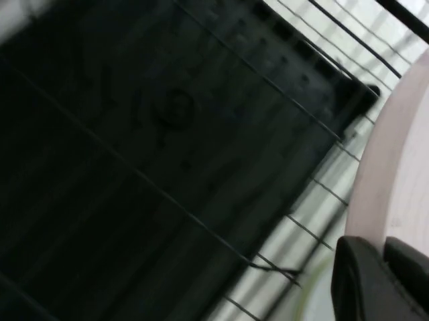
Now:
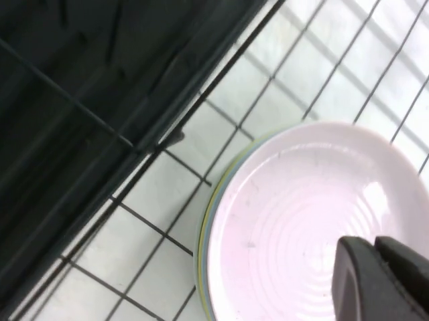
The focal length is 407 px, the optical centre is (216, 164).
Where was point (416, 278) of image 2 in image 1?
on the gripper
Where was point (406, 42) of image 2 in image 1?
out of view
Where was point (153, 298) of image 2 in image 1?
out of view
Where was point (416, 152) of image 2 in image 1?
out of view
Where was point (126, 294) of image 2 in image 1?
out of view
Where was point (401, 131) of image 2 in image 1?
out of view
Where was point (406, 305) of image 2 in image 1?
on the gripper
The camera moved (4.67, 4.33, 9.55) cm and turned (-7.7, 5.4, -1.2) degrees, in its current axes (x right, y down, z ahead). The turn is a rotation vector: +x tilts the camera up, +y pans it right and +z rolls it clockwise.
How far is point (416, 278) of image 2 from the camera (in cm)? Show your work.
In image 1: it moves with the camera, so can't triangulate
Depth by eye ≈ 9.1 cm
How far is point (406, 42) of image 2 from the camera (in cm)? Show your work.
In image 1: out of view, so can't triangulate
Depth by eye ≈ 44.7 cm
